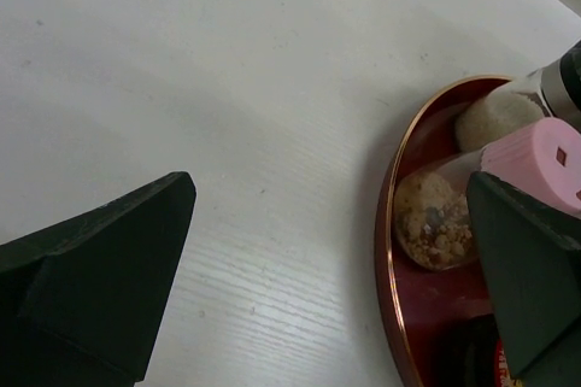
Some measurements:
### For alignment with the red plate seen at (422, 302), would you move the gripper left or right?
Right, as far as I can tell.

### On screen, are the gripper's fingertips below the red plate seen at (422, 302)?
No.

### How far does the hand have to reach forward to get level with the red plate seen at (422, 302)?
About 1.6 centimetres along the axis.

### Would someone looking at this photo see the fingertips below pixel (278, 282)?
No.

